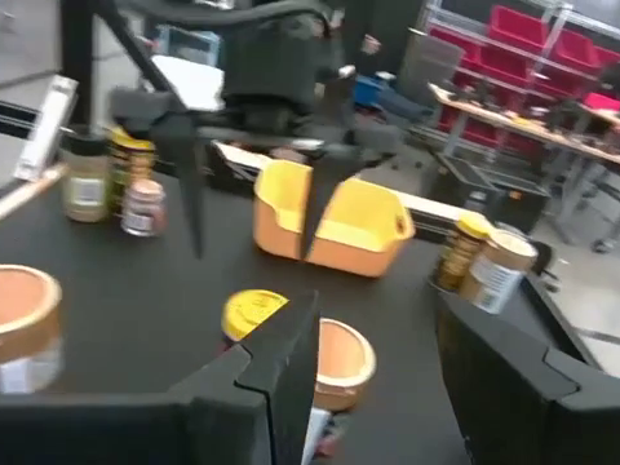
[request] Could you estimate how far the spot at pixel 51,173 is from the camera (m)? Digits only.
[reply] 0.572
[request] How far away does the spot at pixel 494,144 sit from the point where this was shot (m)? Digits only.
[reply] 4.417
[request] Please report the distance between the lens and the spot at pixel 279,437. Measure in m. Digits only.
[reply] 0.069
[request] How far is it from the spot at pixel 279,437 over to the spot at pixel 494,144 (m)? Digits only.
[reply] 4.891
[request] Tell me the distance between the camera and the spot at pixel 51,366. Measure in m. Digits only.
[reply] 0.264
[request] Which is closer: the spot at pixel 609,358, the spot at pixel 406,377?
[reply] spot at pixel 406,377
